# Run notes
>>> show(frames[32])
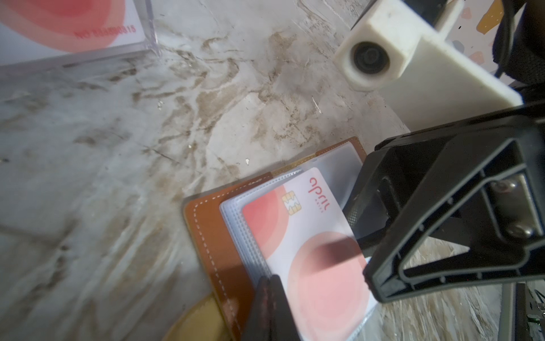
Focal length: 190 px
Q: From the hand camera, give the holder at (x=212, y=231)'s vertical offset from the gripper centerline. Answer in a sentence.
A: Looking through the wrist camera, the vertical separation between the gripper's forward line and the holder at (x=212, y=231) is 2.3 centimeters up.
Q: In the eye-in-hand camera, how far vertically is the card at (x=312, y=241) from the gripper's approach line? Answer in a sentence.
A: To line the gripper up with the card at (x=312, y=241) in its own frame, it must move 1.0 centimeters up.
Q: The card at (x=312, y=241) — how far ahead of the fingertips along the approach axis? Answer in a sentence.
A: Projected onto the approach axis, the distance from the fingertips to the card at (x=312, y=241) comes to 2.0 centimeters.
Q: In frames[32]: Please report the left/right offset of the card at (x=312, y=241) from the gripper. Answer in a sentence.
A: Laterally, the card at (x=312, y=241) lies away from the gripper tips by 2.5 centimeters to the right.
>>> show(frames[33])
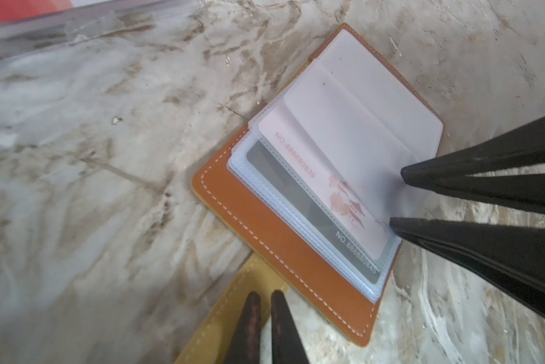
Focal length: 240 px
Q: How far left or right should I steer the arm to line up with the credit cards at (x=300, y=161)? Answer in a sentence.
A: The side offset from the fingertips to the credit cards at (x=300, y=161) works out to 1.9 centimeters to the right.
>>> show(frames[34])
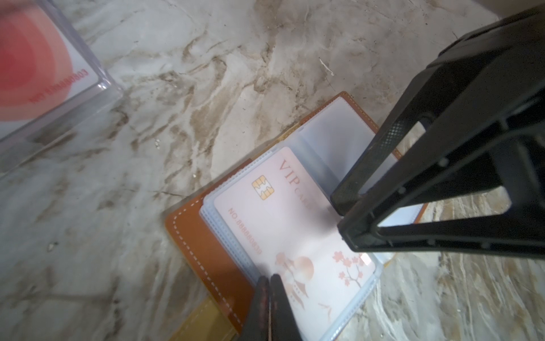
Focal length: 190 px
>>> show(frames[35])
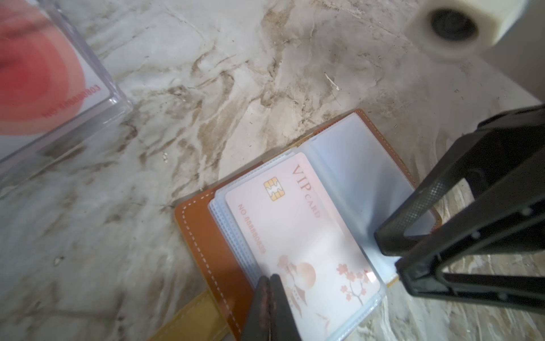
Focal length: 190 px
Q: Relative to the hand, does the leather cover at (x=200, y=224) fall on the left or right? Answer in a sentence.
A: The lateral correction needed for the leather cover at (x=200, y=224) is to the left.
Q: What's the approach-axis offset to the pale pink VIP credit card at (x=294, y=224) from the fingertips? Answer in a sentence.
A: The approach-axis offset between the TCP and the pale pink VIP credit card at (x=294, y=224) is 2.3 centimeters.
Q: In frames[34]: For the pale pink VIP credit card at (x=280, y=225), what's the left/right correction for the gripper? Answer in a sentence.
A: Measured left/right from the fingertips, the pale pink VIP credit card at (x=280, y=225) sits 0.7 centimeters to the right.
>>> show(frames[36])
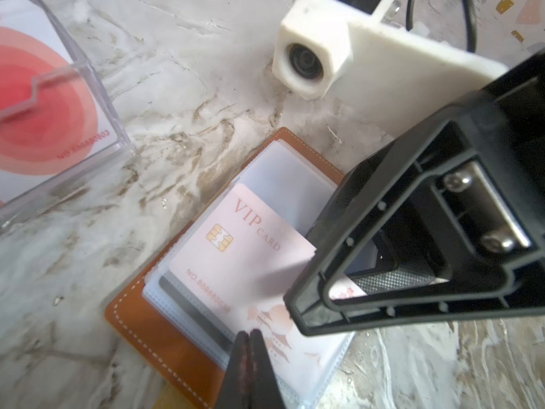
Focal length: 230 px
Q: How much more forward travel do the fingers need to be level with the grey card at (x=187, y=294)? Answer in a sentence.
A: Counting only the direction the gripper points, the grey card at (x=187, y=294) is ahead of the jaw tips by 1.8 centimeters.
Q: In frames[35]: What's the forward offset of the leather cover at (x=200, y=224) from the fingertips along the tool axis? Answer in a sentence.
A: Only counting the approach direction, the leather cover at (x=200, y=224) is forward of the fingertip plane by 1.8 centimeters.
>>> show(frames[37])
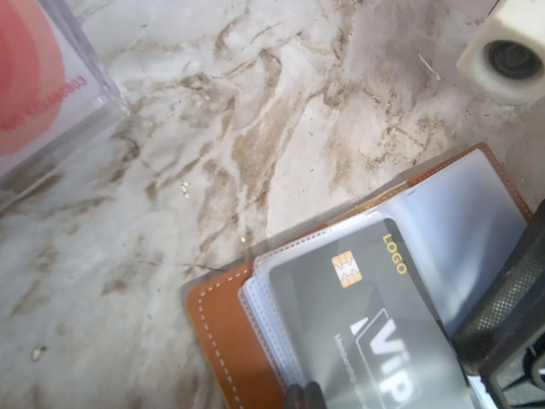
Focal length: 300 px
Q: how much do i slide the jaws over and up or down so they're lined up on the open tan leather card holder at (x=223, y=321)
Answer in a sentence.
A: To face the open tan leather card holder at (x=223, y=321) head-on, the hand should translate 2.6 centimeters to the left and 1.8 centimeters up.
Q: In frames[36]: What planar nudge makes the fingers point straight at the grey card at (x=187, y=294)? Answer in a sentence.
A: Pointing the fingers straight at the grey card at (x=187, y=294) calls for a shift of 2.7 centimeters to the left and 1.0 centimeters up.
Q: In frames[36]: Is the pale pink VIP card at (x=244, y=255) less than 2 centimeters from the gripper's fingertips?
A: Nope.
